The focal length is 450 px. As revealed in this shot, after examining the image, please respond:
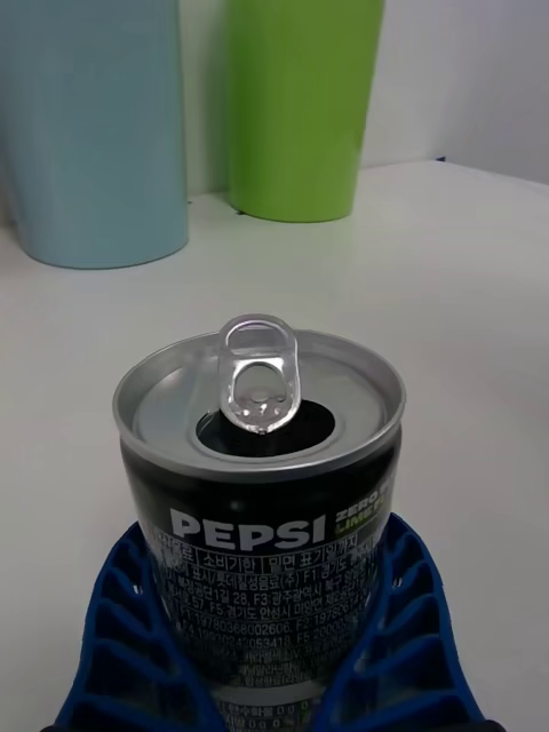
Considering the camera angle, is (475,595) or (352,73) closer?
(475,595)

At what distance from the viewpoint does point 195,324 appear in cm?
30.6

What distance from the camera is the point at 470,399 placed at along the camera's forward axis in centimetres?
25.0

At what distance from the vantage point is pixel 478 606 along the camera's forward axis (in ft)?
0.511

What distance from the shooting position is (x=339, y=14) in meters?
0.388

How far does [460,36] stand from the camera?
2.323 ft

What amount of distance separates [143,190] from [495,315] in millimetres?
288

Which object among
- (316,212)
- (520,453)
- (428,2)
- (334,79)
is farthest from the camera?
(428,2)

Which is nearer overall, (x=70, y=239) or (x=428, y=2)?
(x=70, y=239)

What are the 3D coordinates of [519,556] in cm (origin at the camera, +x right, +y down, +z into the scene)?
(9.5, 7.3, 17.2)

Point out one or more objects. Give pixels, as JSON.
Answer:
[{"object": "black label", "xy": [261, 539]}]

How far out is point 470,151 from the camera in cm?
88.2

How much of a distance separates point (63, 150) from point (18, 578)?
285 mm

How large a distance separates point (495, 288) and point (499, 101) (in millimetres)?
704

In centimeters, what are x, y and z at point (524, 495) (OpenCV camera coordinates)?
(11.1, 5.6, 19.7)

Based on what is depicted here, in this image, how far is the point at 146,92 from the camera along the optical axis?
0.319 metres

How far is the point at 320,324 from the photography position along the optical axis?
31.1 cm

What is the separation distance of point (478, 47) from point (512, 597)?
2.925 feet
